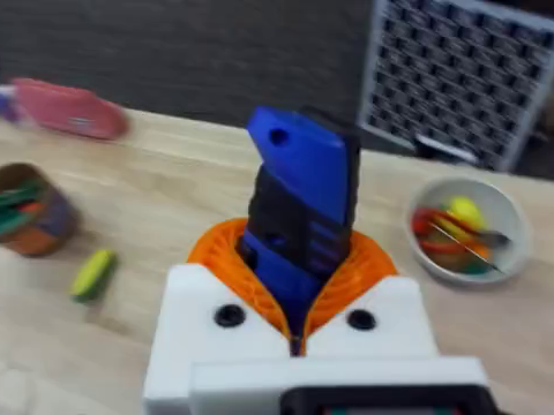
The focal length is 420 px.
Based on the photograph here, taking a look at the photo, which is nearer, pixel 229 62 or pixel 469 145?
pixel 469 145

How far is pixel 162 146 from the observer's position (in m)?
0.80

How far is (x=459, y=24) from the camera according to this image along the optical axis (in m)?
1.38

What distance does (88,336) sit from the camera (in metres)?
0.63

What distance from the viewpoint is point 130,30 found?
8.351 ft

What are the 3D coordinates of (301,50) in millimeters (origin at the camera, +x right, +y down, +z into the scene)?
(133, -849, 2257)

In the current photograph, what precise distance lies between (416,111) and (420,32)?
0.32 meters

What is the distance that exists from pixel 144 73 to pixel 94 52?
41.0 centimetres

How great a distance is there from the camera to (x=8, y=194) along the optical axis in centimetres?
68.2

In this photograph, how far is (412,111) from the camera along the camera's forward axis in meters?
1.70

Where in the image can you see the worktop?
[200, 231]

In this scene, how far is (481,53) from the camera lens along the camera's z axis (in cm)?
139.8

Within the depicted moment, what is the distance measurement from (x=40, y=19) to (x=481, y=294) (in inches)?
122.25

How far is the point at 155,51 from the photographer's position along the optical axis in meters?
2.42

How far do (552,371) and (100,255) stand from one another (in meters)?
0.65

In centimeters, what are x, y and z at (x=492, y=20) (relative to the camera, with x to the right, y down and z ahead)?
(68.0, -59.4, 131.2)

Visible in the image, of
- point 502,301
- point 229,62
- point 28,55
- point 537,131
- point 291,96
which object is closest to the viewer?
point 502,301

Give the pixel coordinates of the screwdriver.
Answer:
(298, 219)

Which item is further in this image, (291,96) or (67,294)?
(291,96)
